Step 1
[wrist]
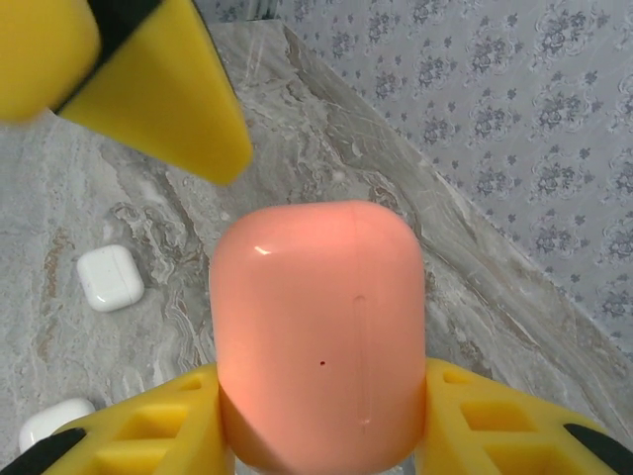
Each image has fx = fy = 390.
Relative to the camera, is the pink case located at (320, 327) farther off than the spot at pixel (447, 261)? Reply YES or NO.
NO
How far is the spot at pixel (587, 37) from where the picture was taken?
~16.5 inches
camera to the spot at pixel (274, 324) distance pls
~2.8 inches
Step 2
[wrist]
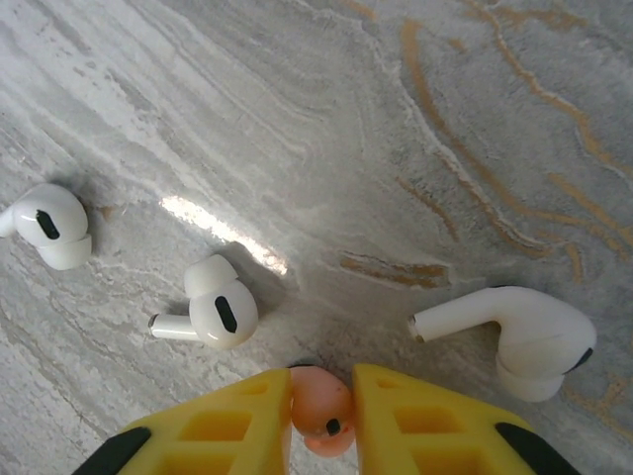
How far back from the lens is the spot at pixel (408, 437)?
~2.4 inches
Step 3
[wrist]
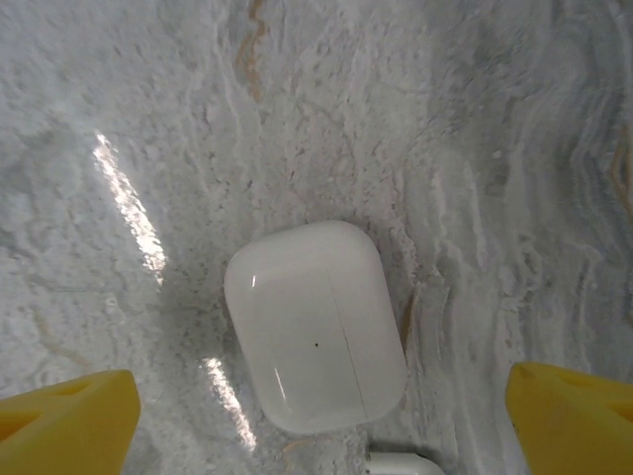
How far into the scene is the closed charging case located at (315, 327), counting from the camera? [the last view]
~4.2 inches
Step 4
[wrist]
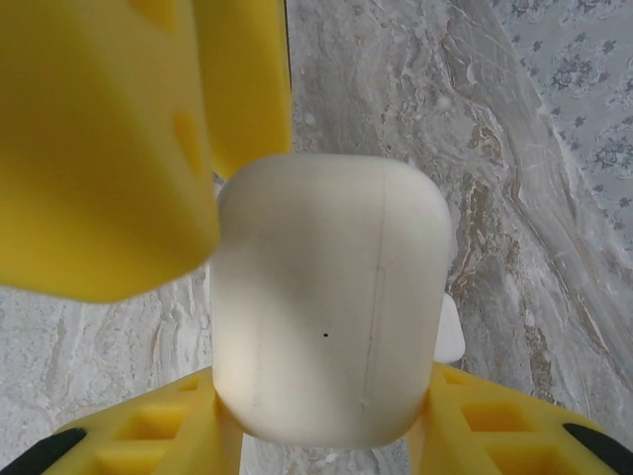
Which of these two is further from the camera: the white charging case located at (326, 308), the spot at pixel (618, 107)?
the spot at pixel (618, 107)
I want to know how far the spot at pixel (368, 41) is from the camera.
~16.5 inches
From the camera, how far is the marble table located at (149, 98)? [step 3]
~4.4 inches
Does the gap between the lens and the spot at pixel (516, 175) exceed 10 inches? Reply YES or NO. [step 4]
YES
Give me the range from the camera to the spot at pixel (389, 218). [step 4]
~2.8 inches
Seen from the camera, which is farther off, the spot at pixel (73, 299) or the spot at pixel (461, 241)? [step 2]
the spot at pixel (73, 299)
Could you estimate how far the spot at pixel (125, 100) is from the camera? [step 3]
~4.4 inches
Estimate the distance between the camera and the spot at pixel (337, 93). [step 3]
~4.4 inches
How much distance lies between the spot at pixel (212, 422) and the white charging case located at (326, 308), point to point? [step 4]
~1.1 inches
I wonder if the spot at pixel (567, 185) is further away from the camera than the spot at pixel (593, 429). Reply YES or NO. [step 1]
YES
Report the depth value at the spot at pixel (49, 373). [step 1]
~11.3 inches
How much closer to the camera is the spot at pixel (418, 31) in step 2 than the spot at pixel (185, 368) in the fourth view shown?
7.5 inches
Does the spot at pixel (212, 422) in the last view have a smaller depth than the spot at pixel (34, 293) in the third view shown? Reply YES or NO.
YES
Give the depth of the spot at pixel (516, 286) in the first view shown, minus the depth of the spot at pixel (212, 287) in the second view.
16.3 inches
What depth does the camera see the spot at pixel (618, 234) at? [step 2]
~2.8 inches
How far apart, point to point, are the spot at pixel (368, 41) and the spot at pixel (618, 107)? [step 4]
~12.0 inches
